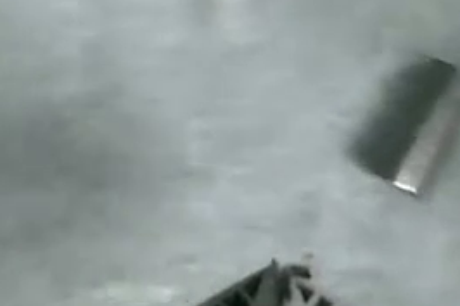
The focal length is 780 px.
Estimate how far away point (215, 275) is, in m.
0.21
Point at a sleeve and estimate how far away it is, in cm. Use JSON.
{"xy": [417, 123], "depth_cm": 20.6}
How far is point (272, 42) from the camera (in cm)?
21.7
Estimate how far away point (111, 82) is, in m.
0.23
